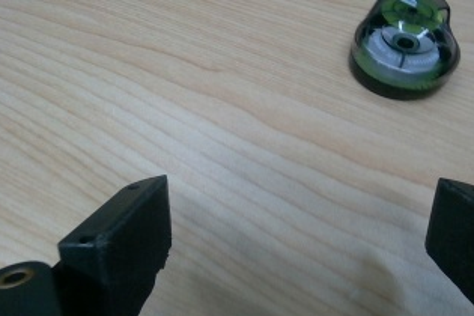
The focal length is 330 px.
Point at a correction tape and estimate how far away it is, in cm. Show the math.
Position in the image: (405, 48)
Edges: (351, 49), (458, 49)
Size in the image = 458 - 351 = 107 px
Real size ≈ 4.8 cm
Distance = focal length · real size / size in the image = 330 · 4.8 / 107 = 14.8 cm
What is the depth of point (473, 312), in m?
0.107
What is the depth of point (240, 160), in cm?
13.5
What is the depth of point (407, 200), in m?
0.127
